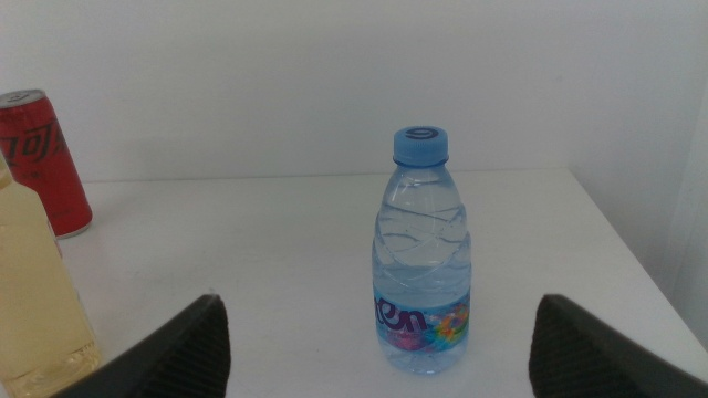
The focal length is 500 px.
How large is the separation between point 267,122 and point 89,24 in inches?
8.94

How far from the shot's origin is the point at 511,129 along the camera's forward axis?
0.60 m

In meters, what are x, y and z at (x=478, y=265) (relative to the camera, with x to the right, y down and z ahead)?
(0.117, 0.057, 0.447)

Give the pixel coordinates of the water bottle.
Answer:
(424, 257)

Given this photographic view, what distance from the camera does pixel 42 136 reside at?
1.612 ft

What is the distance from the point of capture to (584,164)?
618 mm

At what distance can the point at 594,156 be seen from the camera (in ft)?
2.01

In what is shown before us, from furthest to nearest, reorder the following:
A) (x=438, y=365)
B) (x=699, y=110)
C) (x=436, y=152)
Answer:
(x=699, y=110), (x=438, y=365), (x=436, y=152)

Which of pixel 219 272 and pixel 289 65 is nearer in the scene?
pixel 219 272

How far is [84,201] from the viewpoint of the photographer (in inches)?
21.74

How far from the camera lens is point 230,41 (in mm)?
574

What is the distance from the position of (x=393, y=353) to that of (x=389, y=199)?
108 mm

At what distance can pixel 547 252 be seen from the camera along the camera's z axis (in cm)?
46.0

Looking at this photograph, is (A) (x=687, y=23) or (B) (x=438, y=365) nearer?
(B) (x=438, y=365)

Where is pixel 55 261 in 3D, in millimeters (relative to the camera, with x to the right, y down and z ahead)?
(-189, 39, 327)

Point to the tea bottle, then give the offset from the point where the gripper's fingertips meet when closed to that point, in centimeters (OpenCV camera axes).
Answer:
(32, 293), offset (-20.5, 2.6, 19.7)

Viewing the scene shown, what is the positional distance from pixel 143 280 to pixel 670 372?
17.65 inches

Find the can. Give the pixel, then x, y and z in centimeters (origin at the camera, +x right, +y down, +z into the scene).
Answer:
[41, 163], at (-30.2, -3.8, 49.6)

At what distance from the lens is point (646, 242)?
664 millimetres

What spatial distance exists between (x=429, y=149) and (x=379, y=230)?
0.199 feet
